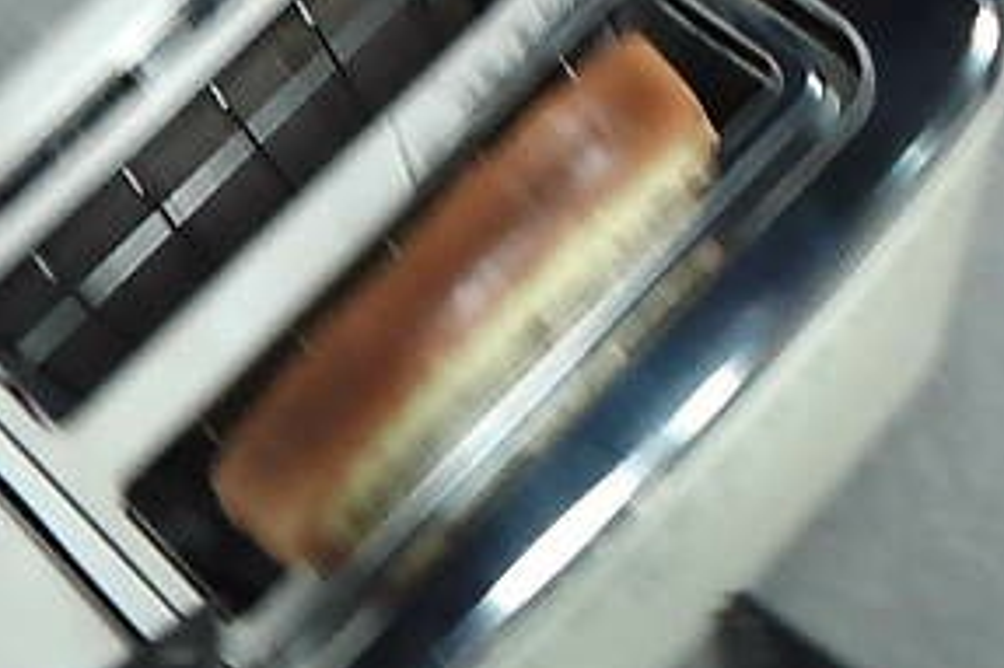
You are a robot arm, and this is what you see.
Operator: The bread — how long is it, in cm? Just the number.
Robot: 10.2
